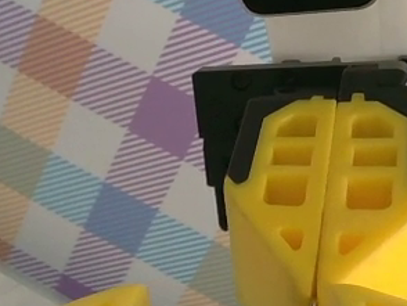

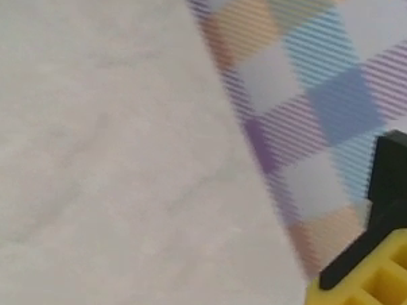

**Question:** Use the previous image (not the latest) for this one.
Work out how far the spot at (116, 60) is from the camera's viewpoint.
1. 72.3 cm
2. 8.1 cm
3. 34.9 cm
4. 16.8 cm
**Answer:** 1.

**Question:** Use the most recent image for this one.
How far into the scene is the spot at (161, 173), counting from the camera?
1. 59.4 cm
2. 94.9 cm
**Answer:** 1.

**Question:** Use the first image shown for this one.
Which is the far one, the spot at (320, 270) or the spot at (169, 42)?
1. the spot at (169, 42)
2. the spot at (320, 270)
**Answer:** 1.

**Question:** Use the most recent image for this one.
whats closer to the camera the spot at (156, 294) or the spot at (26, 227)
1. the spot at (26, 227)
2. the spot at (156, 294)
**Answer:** 1.

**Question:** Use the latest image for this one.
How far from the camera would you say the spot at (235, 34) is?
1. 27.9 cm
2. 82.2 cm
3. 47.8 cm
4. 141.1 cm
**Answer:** 2.

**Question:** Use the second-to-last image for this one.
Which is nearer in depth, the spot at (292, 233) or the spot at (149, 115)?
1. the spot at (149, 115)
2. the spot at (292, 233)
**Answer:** 2.

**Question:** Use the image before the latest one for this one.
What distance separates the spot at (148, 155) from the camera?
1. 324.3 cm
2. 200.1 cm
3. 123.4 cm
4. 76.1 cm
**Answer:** 4.

